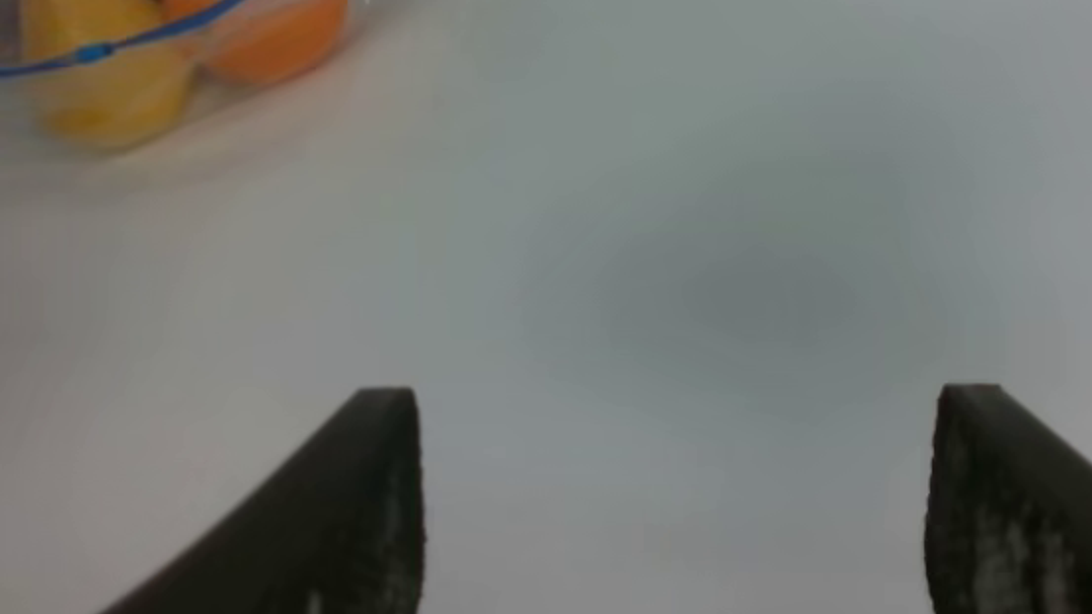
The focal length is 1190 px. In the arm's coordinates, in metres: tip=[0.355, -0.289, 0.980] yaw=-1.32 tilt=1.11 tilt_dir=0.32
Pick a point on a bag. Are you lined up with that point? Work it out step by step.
Bag: pixel (190, 34)
Going straight down, the gripper lands: below the image
Gap right in the image ~ -0.215 m
Gap up in the image ~ 0.314 m
Image right, in the arm's axes = (cos(yaw), sin(yaw)) = (cos(-1.32), sin(-1.32)) = (0.248, -0.969)
Image up, in the arm's axes = (-sin(yaw), cos(yaw)) = (0.969, 0.248)
Move = gap right * image right + gap up * image up = -0.215 * (0.248, -0.969) + 0.314 * (0.969, 0.248) = (0.251, 0.286) m
Target = tip + move = (0.355, -0.289) + (0.251, 0.286) = (0.606, -0.003) m
Distance to move = sqrt(0.251**2 + 0.286**2) = 0.381 m
Lined up (within 0.02 m)? 0.381 >= 0.02, so no
